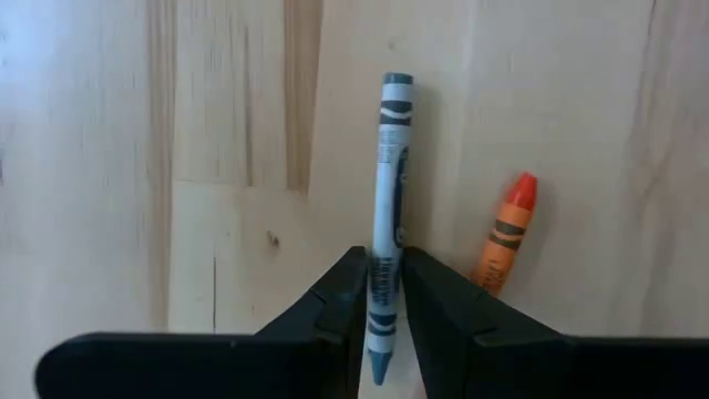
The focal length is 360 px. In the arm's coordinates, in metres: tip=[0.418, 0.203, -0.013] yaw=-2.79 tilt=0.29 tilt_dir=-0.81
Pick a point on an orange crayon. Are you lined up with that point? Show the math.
Orange crayon: pixel (506, 235)
Going straight down, the gripper lands at: (389, 265)
Error right in the picture ≈ 0.030 m
Error up in the picture ≈ 0.012 m
Picture right, in the arm's axes = (cos(yaw), sin(yaw)) = (cos(-2.79), sin(-2.79)) = (-0.939, -0.344)
Picture up, in the arm's axes = (-sin(yaw), cos(yaw)) = (0.344, -0.939)
Move = error right × picture right + error up × picture up = 0.030 × (-0.939, -0.344) + 0.012 × (0.344, -0.939) = (-0.024, -0.022) m
Target = tip + move = (0.418, 0.203) + (-0.024, -0.022) = (0.394, 0.181) m
Distance to move = √((-0.024)² + (-0.022)²) = 0.033 m
Lined up (within 0.02 m)? 0.033 ≥ 0.02, so no
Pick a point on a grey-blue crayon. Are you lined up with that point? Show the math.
Grey-blue crayon: pixel (387, 190)
Going straight down, the gripper lands at: (389, 265)
Error right in the picture ≈ 0.000 m
Error up in the picture ≈ 0.023 m
Picture right, in the arm's axes = (cos(yaw), sin(yaw)) = (cos(-2.79), sin(-2.79)) = (-0.939, -0.344)
Picture up, in the arm's axes = (-sin(yaw), cos(yaw)) = (0.344, -0.939)
Move = error right × picture right + error up × picture up = 0.000 × (-0.939, -0.344) + 0.023 × (0.344, -0.939) = (0.008, -0.022) m
Target = tip + move = (0.418, 0.203) + (0.008, -0.022) = (0.426, 0.181) m
Distance to move = √(0.008² + (-0.022)²) = 0.023 m
Lined up (within 0.02 m)? 0.023 ≥ 0.02, so no
